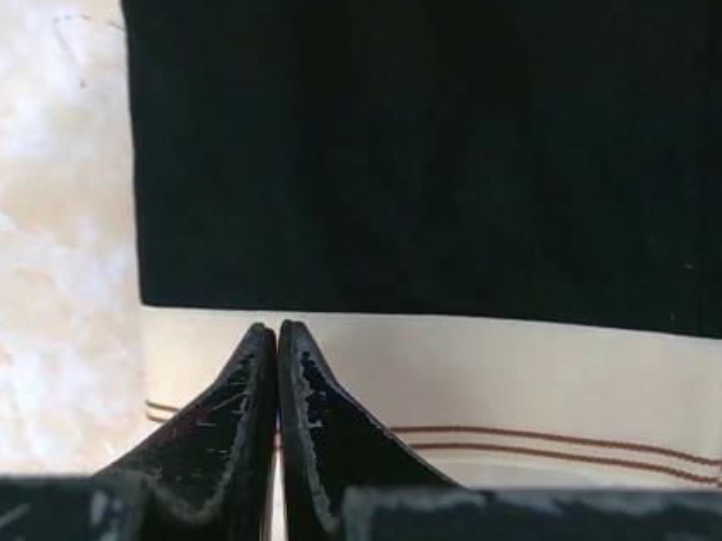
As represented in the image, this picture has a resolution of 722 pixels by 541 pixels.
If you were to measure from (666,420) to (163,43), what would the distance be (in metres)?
0.156

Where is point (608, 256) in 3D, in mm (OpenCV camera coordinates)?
(57, -3, 177)

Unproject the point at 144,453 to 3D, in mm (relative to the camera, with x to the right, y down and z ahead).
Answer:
(-25, 21, 83)

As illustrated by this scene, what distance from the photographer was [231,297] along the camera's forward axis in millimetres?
194

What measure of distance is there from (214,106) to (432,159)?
0.191 ft

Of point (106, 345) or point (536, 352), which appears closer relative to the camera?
point (536, 352)

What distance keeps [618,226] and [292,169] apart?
7.9 cm

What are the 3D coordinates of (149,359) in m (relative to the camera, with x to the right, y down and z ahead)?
(-0.059, 0.025, 0.203)

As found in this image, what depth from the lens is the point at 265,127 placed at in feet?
0.612

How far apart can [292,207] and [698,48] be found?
0.330ft

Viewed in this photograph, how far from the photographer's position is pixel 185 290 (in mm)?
196

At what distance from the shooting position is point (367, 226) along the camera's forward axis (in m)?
0.186

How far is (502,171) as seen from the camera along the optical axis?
0.180 m

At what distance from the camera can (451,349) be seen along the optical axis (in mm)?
187

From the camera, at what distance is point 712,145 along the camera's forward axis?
0.169 meters

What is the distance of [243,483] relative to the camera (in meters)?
0.073

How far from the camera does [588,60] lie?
0.174m

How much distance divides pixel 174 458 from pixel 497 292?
117 mm

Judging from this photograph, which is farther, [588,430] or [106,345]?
[106,345]

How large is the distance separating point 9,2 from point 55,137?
0.044m
